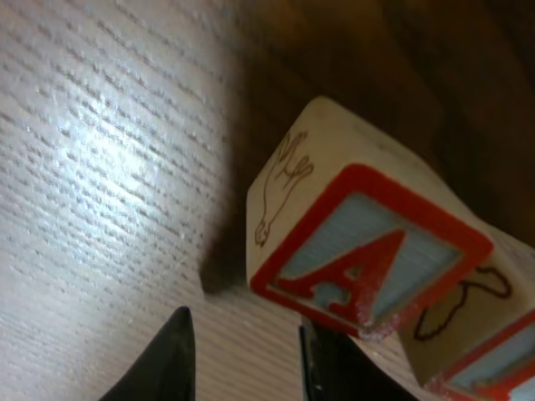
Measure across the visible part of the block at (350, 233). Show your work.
Real span ≈ 4.0 cm
Edge pixels: (261, 172), (440, 295)
Span in the image = √((440 - 261)² + (295 - 172)²) = 217 px
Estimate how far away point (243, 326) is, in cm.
11.0
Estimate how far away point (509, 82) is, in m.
0.069
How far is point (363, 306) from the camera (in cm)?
6.3
